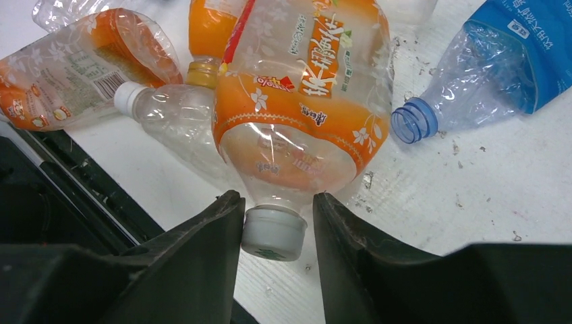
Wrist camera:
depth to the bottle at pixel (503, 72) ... 211 mm
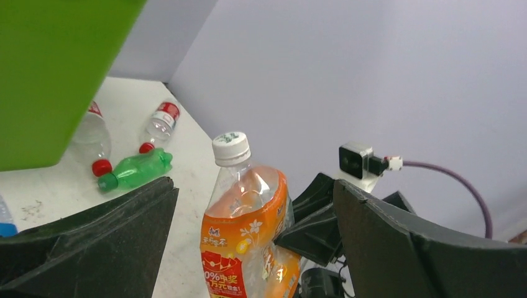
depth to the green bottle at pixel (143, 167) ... 534 mm
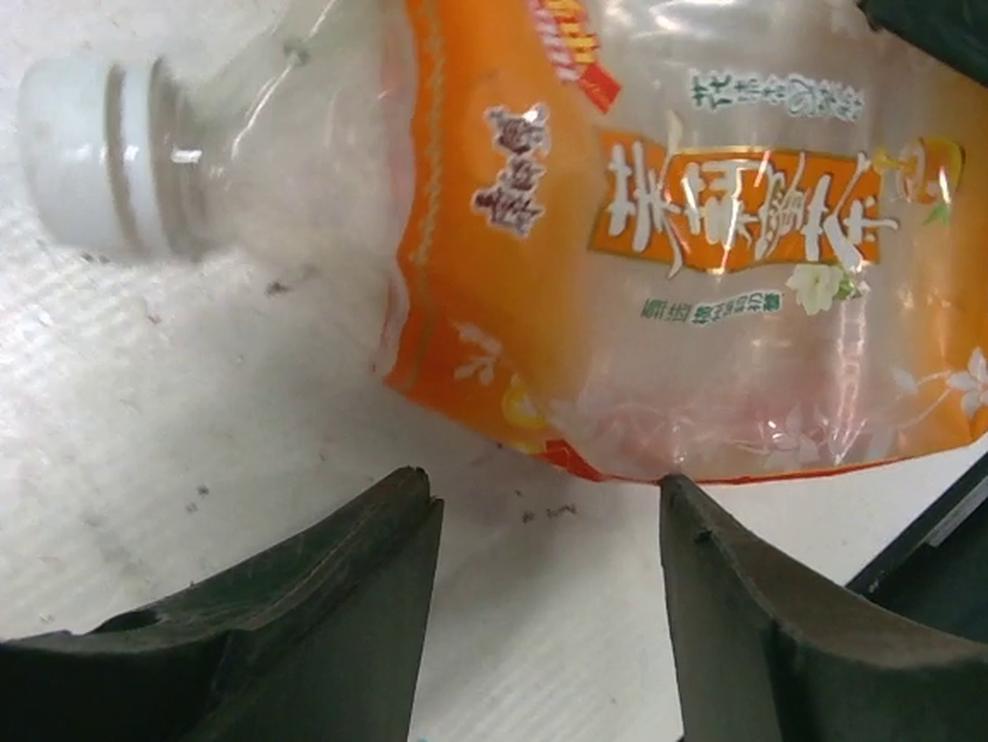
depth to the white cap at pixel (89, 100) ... 132 mm
